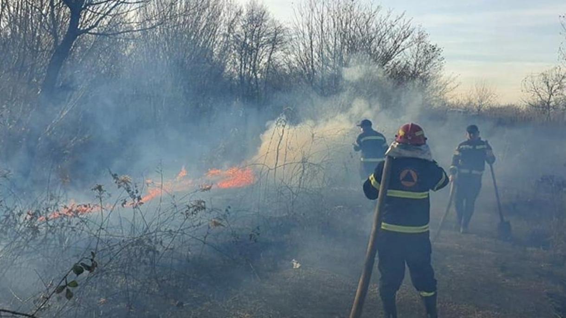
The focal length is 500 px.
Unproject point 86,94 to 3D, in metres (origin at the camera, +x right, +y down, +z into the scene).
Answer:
(-4.32, -1.42, 11.12)

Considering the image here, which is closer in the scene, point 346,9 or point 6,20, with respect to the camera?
point 6,20

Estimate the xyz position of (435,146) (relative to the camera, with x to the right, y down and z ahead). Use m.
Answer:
(5.83, -0.47, 19.23)

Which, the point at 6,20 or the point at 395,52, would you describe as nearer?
the point at 6,20

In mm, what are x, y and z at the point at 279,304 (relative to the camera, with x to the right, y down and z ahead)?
(-32, 1534, 5301)

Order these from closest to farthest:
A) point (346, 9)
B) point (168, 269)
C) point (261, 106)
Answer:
1. point (168, 269)
2. point (346, 9)
3. point (261, 106)

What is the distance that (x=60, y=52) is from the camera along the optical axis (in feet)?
24.3

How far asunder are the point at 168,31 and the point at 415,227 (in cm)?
1667

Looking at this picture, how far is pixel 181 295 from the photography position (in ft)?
17.1

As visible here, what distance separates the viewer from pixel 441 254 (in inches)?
298

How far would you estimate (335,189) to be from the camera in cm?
1134

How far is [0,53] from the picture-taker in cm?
774

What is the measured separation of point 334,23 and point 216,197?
1273cm

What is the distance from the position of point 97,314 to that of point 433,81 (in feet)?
80.6

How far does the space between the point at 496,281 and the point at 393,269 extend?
2.47 m

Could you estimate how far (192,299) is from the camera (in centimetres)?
520

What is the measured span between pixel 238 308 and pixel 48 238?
222cm

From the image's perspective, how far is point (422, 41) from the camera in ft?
78.8

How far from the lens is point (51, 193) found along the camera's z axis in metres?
5.92

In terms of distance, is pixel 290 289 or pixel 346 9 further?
pixel 346 9

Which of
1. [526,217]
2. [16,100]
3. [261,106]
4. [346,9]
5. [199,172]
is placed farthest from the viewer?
[261,106]

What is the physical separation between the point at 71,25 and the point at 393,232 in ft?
18.2

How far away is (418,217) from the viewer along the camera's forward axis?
15.4ft
